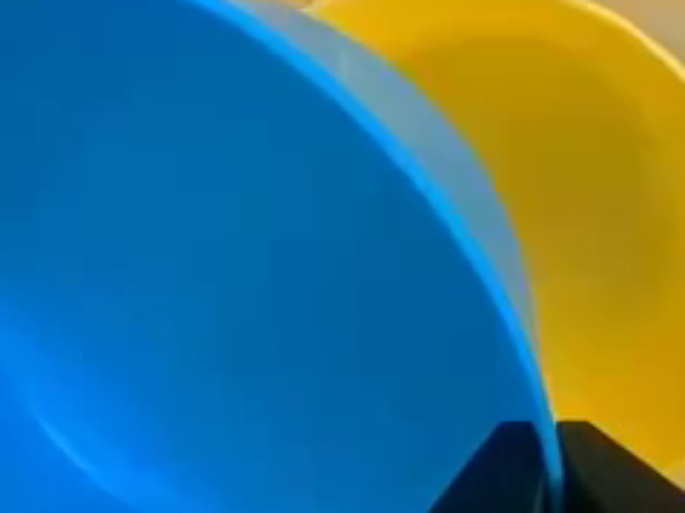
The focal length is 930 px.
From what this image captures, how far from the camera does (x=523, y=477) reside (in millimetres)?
86

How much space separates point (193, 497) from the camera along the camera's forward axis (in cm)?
15.7

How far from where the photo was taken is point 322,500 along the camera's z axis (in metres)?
0.149

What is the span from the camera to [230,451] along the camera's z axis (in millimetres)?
154

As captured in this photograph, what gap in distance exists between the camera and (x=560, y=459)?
0.090 meters

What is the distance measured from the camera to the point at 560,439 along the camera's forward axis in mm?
95
